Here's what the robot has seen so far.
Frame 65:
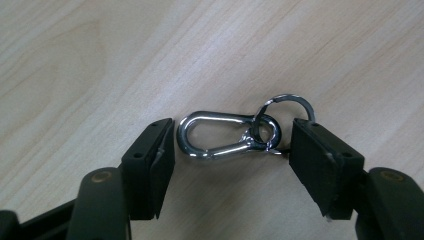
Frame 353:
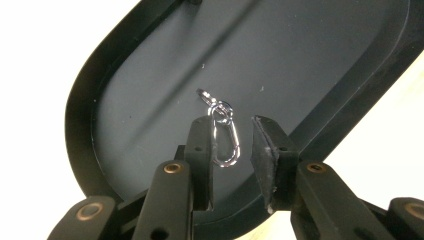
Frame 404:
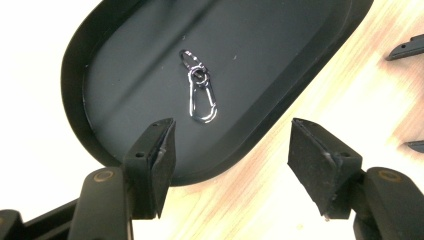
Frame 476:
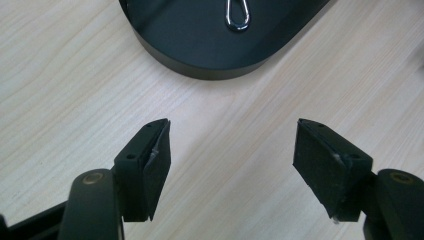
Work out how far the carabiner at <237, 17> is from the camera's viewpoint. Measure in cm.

19.9cm

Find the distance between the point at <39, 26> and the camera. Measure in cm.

17.8cm

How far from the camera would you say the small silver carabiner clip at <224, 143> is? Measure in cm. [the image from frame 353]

16.5cm

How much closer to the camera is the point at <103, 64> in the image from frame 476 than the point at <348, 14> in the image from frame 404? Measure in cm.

2.9cm

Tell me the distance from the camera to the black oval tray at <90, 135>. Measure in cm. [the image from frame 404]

16.8cm

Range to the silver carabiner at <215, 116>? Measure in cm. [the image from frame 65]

10.7cm

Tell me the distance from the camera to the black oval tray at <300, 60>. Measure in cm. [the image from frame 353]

16.9cm

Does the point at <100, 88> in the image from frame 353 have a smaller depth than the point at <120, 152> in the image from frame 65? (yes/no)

No

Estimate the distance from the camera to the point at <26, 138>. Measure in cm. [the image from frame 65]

10.5cm

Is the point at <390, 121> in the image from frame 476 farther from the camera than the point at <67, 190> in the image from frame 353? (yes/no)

Yes

